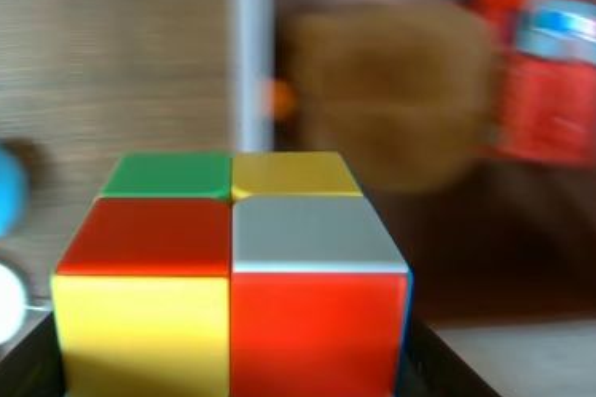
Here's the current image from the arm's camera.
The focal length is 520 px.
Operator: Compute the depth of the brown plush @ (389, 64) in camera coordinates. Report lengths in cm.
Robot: 22.4 centimetres
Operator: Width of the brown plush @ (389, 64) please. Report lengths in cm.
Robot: 8.6 centimetres
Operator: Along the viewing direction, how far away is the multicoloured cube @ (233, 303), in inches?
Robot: 2.8 inches
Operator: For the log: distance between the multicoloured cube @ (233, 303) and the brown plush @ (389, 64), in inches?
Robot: 6.9 inches
